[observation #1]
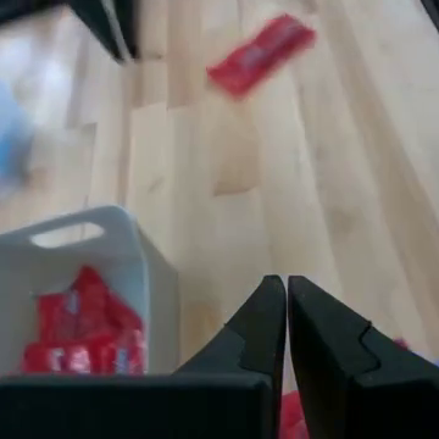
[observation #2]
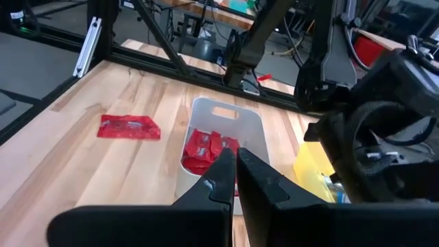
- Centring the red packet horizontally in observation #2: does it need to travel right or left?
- right
